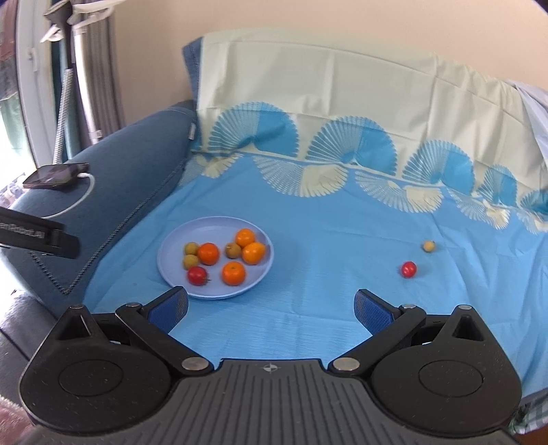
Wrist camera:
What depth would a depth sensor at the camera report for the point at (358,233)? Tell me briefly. About 50.3 cm.
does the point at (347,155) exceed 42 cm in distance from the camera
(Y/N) Y
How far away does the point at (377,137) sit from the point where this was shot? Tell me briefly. About 65.4 cm.
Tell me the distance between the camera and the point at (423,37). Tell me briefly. 54.3 cm, roughly.
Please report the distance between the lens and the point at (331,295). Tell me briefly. Approximately 38.3 cm.
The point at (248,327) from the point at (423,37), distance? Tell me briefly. approx 94.7 cm
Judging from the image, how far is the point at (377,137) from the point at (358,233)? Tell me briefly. Roughly 33.3 cm.
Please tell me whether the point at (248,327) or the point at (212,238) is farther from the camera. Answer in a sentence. My answer is the point at (212,238).
